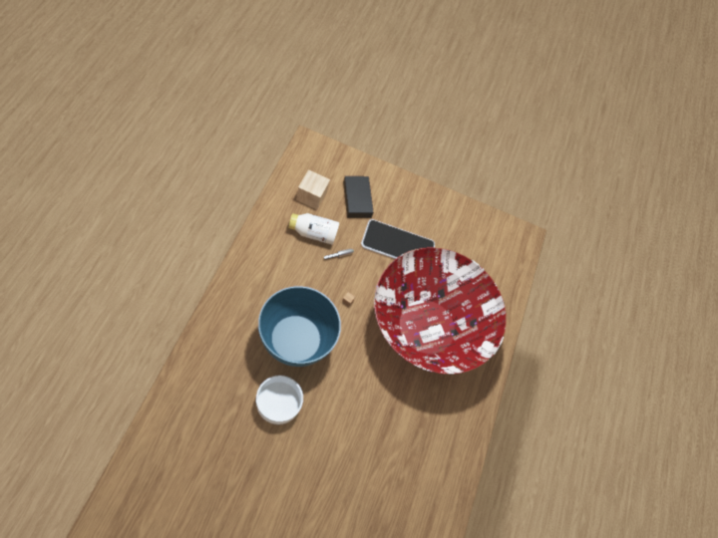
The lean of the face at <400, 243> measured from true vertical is 90 degrees.
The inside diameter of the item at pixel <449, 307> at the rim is 9.8 inches.
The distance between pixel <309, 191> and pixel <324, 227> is 3.4 inches.
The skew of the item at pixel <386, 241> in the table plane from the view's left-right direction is 16 degrees.
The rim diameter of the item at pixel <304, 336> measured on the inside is 5.6 inches.
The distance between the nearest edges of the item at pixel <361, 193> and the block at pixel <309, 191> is 1.5 inches.
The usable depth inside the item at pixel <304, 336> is 2.9 inches.
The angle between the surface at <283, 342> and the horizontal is 0 degrees.
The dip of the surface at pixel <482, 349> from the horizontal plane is 56 degrees.
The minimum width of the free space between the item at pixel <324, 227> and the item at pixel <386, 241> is 2.2 inches.
